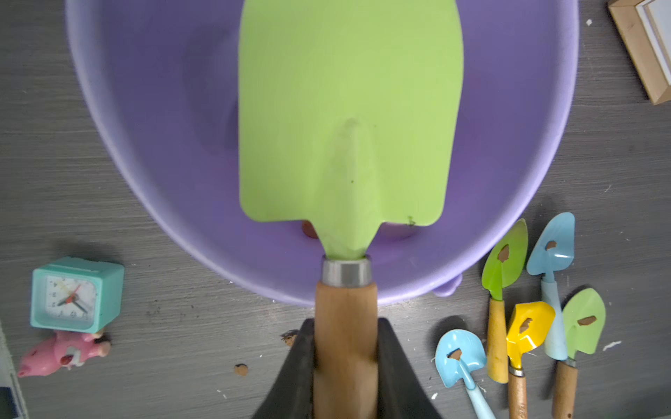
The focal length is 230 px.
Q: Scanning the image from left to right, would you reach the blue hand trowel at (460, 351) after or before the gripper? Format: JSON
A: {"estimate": "after"}
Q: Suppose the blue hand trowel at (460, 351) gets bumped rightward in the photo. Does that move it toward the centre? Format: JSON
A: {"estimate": "no"}
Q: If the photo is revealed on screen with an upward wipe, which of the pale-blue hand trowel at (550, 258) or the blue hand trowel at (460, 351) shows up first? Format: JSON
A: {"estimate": "the blue hand trowel"}
